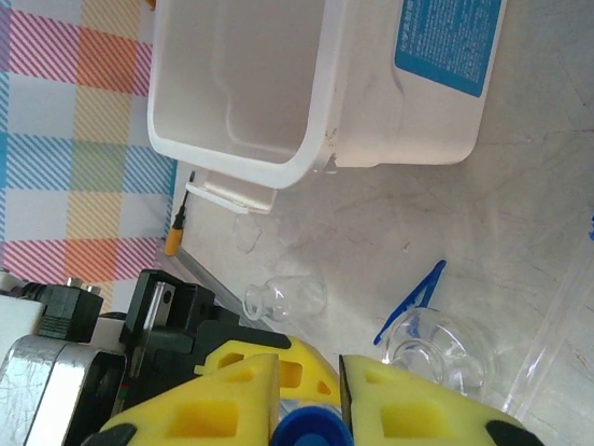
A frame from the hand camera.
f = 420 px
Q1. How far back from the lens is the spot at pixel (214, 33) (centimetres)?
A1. 36.7 centimetres.

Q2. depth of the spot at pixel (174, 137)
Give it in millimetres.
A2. 356 millimetres.

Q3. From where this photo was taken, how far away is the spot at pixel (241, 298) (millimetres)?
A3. 576 millimetres.

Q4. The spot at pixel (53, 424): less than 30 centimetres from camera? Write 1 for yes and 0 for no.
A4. 1

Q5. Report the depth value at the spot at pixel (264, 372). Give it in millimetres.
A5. 81 millimetres.

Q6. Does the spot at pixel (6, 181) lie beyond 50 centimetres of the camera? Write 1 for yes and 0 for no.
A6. 1

